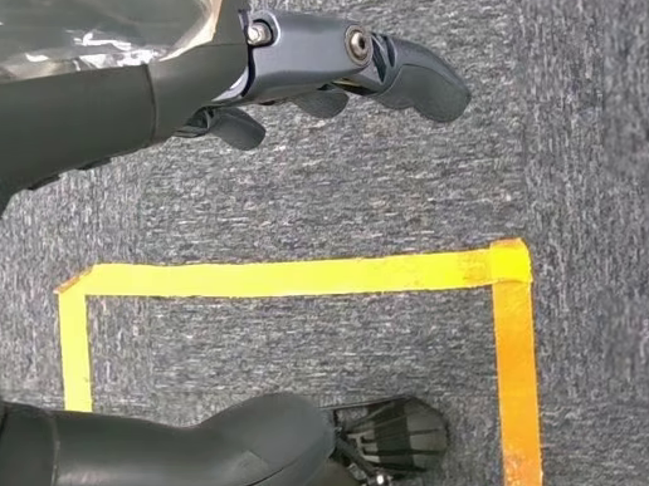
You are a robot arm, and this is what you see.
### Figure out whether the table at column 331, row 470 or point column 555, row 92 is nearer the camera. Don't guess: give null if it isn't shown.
null

### Give a pixel on the yellow tape square, and its distance along the optical axis in centimetres. Don't guess: give null if it isn't shown.
column 302, row 275, 23.1 cm

### Estimate depth: point column 424, row 194. Measure in centimetres.
21.6 cm.

